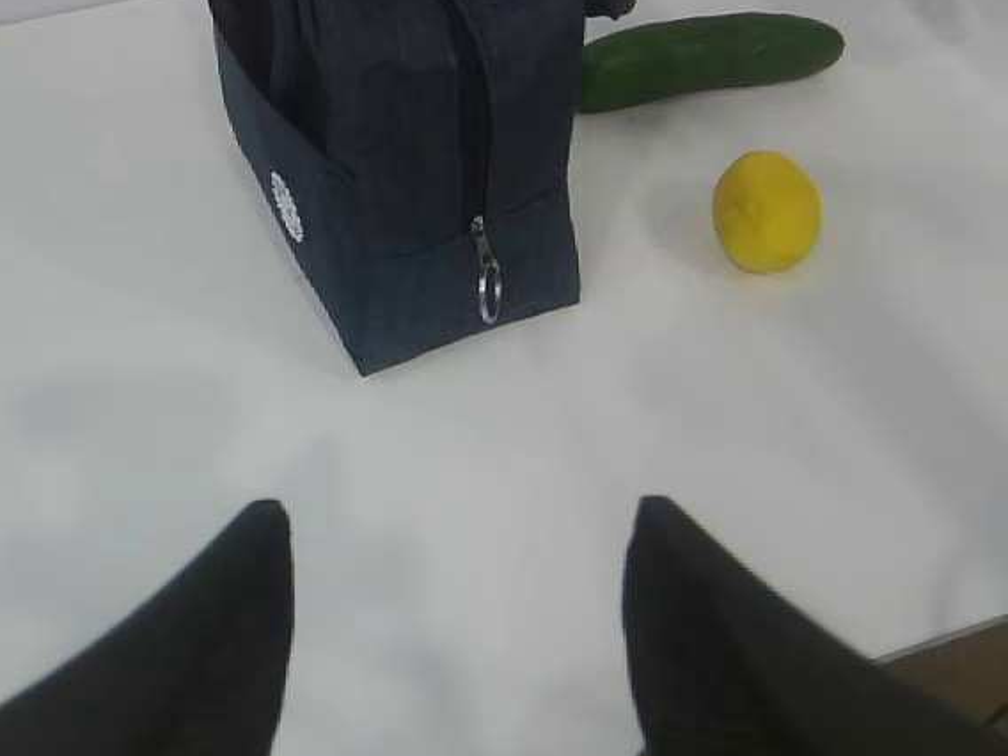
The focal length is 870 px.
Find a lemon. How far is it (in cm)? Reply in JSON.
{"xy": [765, 203], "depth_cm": 42.8}
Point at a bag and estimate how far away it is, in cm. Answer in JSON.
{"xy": [401, 66], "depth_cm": 29.1}
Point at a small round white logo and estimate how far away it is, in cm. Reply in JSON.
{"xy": [288, 212], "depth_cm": 39.0}
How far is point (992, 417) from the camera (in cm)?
39.1
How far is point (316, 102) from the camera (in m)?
0.31
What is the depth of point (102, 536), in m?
0.36
